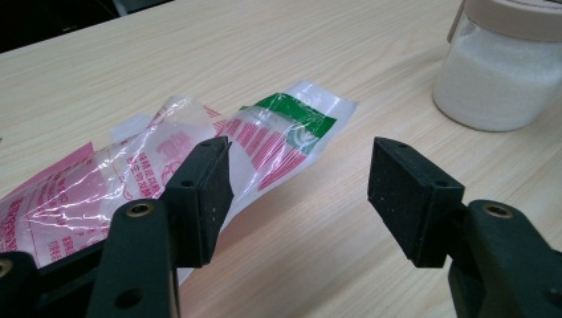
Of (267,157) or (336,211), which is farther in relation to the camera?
(336,211)

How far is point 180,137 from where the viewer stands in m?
0.16

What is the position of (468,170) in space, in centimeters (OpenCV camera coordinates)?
(13.6, 0.8, 20.5)

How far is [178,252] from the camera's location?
77 millimetres

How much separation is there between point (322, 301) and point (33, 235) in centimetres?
14.5

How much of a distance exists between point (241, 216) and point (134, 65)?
0.838ft

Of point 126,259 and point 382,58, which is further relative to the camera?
point 382,58

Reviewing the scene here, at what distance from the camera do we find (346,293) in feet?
0.52

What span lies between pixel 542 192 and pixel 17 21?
1799 millimetres

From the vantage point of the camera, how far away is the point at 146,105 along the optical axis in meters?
0.28

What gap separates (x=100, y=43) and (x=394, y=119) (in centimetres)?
39.2

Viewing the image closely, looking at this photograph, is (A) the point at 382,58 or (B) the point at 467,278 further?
(A) the point at 382,58

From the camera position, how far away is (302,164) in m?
0.13

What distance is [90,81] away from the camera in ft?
1.06

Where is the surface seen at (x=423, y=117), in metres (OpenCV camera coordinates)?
(0.123, -0.035, 0.245)

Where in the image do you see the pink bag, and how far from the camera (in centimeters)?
(165,164), 15.5 centimeters

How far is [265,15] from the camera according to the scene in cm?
40.6

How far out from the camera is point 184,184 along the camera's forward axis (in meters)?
0.07
